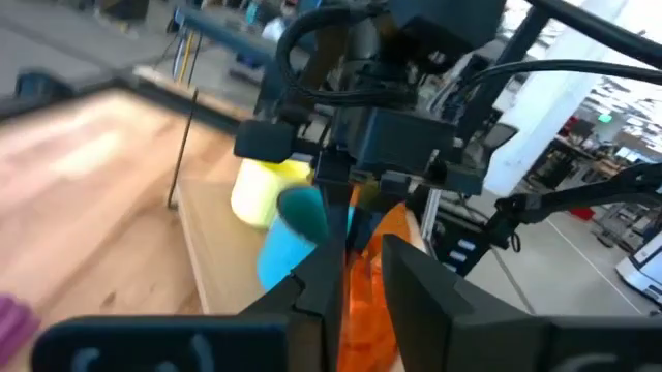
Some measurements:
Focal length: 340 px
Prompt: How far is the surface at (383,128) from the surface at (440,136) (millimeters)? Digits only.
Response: 33

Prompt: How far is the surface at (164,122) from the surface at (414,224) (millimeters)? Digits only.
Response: 586

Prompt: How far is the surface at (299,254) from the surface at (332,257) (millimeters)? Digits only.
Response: 247

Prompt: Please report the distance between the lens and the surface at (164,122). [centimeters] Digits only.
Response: 67.3

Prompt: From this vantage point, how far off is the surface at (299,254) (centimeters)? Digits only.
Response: 32.5

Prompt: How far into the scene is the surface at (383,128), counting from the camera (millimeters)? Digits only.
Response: 186

